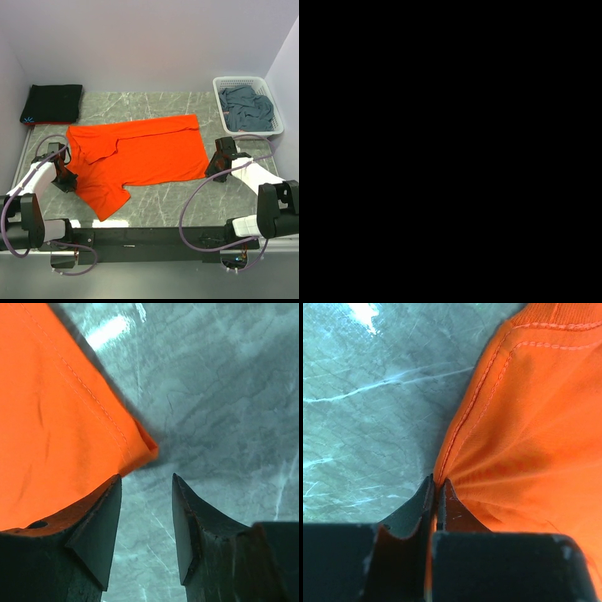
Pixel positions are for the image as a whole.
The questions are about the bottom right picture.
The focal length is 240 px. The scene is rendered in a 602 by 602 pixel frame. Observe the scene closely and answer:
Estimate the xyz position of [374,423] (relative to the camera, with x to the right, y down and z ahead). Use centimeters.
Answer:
(-4.3, -1.6, 13.4)

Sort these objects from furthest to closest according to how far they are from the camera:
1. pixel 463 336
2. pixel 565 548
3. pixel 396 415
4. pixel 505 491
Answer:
1. pixel 505 491
2. pixel 396 415
3. pixel 463 336
4. pixel 565 548

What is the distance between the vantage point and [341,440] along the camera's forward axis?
139mm

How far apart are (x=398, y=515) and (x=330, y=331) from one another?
8.4 cm

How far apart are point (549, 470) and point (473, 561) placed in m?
0.141

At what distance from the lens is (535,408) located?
0.131 m

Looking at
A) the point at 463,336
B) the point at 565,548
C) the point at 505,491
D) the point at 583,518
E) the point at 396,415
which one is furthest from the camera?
the point at 583,518

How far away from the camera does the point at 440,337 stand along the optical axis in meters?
0.109

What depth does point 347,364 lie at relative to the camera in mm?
113

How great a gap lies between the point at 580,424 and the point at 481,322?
8.2 centimetres

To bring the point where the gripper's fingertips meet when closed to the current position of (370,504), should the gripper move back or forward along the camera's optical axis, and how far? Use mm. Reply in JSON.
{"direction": "forward", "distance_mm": 27}

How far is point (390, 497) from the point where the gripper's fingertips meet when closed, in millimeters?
46

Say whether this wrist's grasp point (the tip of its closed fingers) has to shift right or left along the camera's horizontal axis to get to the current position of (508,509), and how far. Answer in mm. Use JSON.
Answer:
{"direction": "right", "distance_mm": 49}

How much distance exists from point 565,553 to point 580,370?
4.66 inches

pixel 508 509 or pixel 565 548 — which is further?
pixel 508 509

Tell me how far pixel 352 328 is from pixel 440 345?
0.126 feet

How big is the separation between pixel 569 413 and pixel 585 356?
0.103 ft

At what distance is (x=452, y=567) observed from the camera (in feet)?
0.100

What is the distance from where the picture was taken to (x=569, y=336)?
0.368 ft

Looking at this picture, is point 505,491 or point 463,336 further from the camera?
point 505,491

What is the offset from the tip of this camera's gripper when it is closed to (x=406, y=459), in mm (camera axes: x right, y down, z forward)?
(-21, -14, 3)

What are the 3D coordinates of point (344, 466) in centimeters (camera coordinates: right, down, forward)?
(-6.8, 0.9, 15.2)

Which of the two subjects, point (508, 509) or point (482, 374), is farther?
point (508, 509)

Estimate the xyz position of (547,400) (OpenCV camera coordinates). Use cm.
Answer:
(5.1, -2.8, 13.0)

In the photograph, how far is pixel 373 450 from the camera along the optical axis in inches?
5.73

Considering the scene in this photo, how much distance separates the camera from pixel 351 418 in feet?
0.430

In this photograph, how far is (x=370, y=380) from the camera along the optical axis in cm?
11.9
